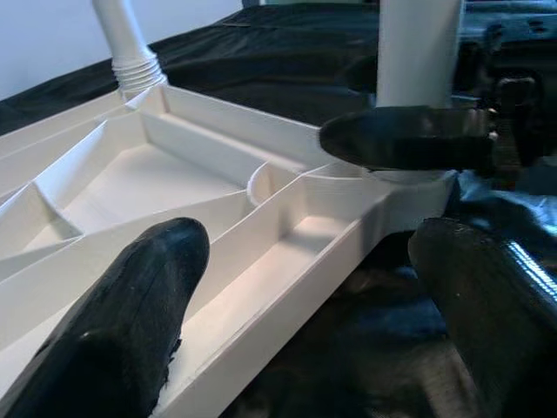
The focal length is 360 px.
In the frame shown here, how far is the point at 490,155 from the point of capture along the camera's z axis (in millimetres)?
140

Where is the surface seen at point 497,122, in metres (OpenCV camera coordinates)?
(0.087, -0.035, 0.143)

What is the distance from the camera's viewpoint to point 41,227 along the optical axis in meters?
0.246

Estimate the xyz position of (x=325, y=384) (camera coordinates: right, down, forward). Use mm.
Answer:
(18, 74, 149)

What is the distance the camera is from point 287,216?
0.205m

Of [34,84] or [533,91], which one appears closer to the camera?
[533,91]

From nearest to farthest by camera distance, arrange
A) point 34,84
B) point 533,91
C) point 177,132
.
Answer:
point 533,91 < point 177,132 < point 34,84

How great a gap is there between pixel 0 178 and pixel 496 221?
368mm

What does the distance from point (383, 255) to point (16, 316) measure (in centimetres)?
19.5

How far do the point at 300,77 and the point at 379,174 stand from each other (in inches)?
10.52

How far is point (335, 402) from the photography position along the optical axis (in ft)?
0.467

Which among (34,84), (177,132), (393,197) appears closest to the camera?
(393,197)

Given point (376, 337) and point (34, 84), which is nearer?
point (376, 337)

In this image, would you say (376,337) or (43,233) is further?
(43,233)

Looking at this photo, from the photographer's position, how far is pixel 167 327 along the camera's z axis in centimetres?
7.5

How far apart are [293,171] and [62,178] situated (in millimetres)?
189

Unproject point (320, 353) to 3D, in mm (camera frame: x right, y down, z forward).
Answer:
(17, 65, 159)

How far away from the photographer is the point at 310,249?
0.194 metres

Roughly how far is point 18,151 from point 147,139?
108 mm

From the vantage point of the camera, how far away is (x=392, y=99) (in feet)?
0.576

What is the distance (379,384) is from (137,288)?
0.119 metres

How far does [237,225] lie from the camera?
18.1 centimetres

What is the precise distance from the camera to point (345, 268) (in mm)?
177
